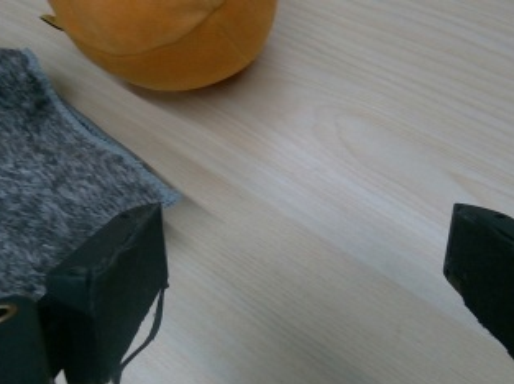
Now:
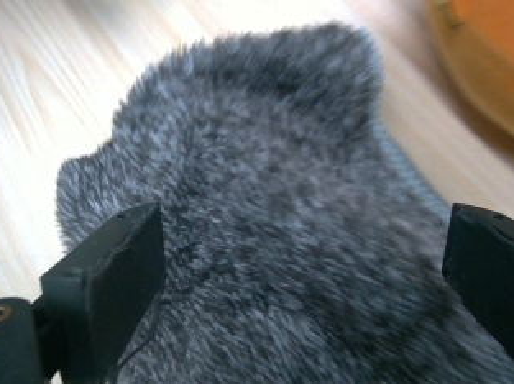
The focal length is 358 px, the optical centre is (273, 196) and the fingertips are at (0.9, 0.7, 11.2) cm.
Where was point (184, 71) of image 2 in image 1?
out of view
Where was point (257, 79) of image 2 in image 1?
out of view
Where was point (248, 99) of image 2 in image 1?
out of view
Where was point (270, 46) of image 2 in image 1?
out of view
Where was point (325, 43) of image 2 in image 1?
out of view
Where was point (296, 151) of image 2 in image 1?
out of view
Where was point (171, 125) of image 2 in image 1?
out of view
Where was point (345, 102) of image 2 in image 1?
[18, 92]
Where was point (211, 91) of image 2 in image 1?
out of view
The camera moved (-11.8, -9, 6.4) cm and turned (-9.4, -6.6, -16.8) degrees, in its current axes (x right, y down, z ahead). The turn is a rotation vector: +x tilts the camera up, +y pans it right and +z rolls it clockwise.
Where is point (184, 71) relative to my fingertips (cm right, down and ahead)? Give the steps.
Match in image 1: out of view, so can't triangulate
Depth ≈ 12.1 cm
Right of the camera = (x - centre x) · depth / focal length = (184 - 273) · 12.1 / 358 = -3.0 cm
Down from the camera = (y - centre y) · depth / focal length = (71 - 196) · 12.1 / 358 = -4.2 cm
Offset = (right, down, depth) - fingertips = (-3.0, -4.2, 12.1) - (0.9, 0.7, 11.2) = (-3.9, -4.9, 0.9) cm
Is that point where the fingertips would close? no
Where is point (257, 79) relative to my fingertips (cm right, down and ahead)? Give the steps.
Match in image 1: out of view, so can't triangulate
Depth ≈ 12.6 cm
Right of the camera = (x - centre x) · depth / focal length = (257 - 273) · 12.6 / 358 = -0.6 cm
Down from the camera = (y - centre y) · depth / focal length = (79 - 196) · 12.6 / 358 = -4.1 cm
Offset = (right, down, depth) - fingertips = (-0.6, -4.1, 12.6) - (0.9, 0.7, 11.2) = (-1.5, -4.8, 1.4) cm
Is that point where the fingertips would close? no
